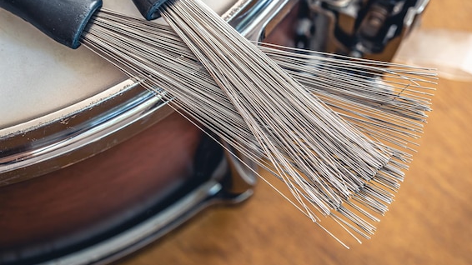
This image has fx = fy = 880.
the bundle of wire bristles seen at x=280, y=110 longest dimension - 11.6 cm
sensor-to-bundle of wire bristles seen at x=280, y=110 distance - 29.2 cm
